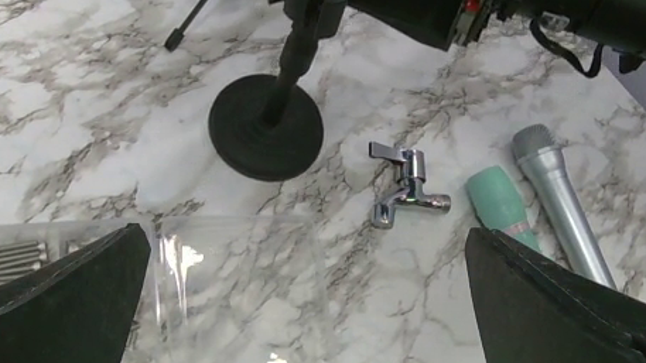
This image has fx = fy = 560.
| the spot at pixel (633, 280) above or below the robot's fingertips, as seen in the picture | below |
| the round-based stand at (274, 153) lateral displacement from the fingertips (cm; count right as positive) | -5 |
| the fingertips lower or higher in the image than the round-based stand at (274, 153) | lower |
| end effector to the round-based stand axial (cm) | 26 |
